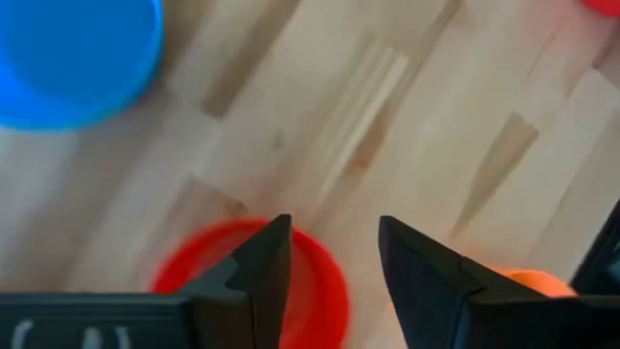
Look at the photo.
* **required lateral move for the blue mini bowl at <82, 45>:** left
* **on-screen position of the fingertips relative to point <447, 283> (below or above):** above
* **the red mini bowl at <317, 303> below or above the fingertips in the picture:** below
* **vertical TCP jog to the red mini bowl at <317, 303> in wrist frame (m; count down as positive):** +0.12
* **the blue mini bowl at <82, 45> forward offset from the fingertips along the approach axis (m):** 0.12
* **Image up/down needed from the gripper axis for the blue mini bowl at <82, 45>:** up
